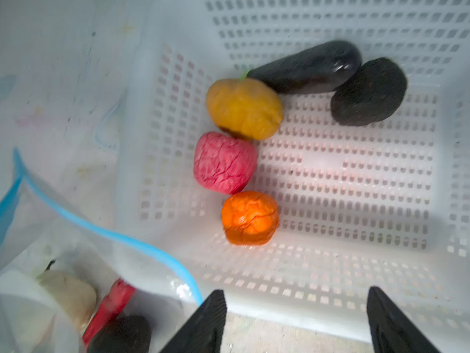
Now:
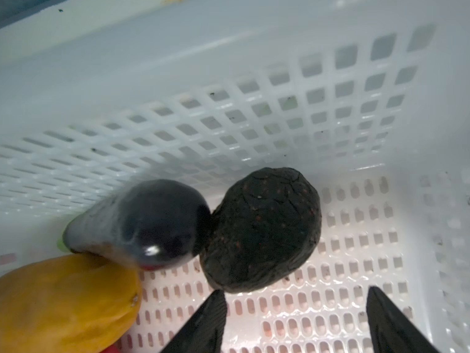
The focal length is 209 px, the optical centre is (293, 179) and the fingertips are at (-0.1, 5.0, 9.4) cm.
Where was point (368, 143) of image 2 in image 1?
[438, 65]
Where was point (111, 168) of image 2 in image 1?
[301, 32]
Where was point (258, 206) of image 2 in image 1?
[384, 69]
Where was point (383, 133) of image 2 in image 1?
[449, 58]
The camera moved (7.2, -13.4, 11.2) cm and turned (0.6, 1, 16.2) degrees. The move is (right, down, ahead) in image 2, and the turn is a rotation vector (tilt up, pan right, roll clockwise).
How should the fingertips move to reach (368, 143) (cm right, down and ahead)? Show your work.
In image 1: (438, 65)
Lens distortion: small, but non-square pixels can throw off triangulation
Estimated depth ≈ 11.9 cm
Right of the camera ≈ 4.3 cm
Down from the camera ≈ -1.9 cm
From the fingertips = (right, down, depth) - fingertips = (4.3, -1.9, 11.9) - (-0.1, 5.0, 9.4) = (4.4, -6.9, 2.5) cm
Between the fingers? no
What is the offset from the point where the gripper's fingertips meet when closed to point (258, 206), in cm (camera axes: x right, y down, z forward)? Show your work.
In image 1: (384, 69)
Lens distortion: small, but non-square pixels can throw off triangulation
Estimated depth ≈ 10.1 cm
Right of the camera = (x - centre x) * depth / focal length = (258 - 293) * 10.1 / 209 = -1.7 cm
Down from the camera = (y - centre y) * depth / focal length = (206 - 179) * 10.1 / 209 = 1.3 cm
From the fingertips = (right, down, depth) - fingertips = (-1.7, 1.3, 10.1) - (-0.1, 5.0, 9.4) = (-1.6, -3.7, 0.7) cm
Between the fingers? no
